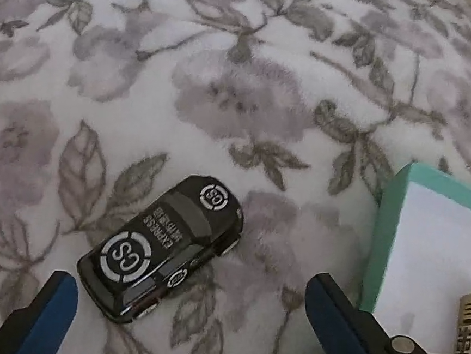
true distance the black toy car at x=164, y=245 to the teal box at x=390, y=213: 9.7 cm
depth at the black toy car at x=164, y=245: 11.8 cm
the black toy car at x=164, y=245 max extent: 7.0 cm
